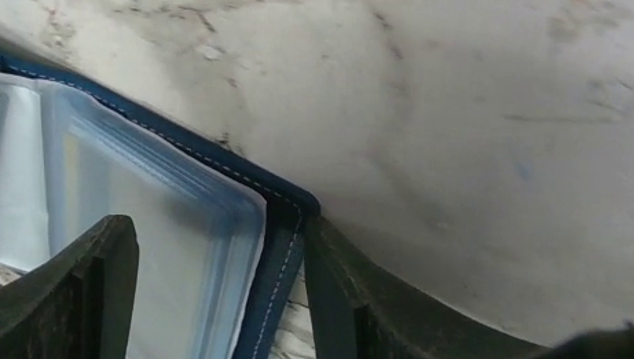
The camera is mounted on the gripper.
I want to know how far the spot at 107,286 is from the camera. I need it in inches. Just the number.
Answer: 4.4
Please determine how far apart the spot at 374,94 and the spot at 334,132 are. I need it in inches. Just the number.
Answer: 0.6
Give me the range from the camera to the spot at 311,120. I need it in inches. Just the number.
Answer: 5.3
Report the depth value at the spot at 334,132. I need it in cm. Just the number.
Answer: 13.4
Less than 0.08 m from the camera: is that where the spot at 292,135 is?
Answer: Nope.
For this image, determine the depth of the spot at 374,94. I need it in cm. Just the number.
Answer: 12.5
